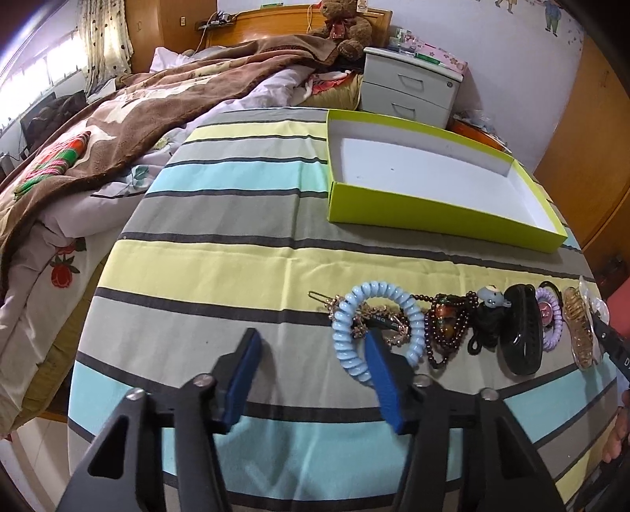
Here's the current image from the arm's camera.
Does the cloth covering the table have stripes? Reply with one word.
Yes
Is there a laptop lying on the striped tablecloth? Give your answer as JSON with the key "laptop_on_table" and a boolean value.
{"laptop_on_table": false}
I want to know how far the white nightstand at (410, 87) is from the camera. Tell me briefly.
Maybe 0.69 metres.
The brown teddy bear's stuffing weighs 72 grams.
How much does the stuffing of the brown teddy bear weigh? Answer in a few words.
72 grams
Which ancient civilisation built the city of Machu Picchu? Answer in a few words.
The Inca
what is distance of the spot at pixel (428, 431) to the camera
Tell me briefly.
Close to 0.05 metres.
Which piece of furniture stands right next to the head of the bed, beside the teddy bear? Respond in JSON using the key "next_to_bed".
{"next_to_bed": "nightstand"}
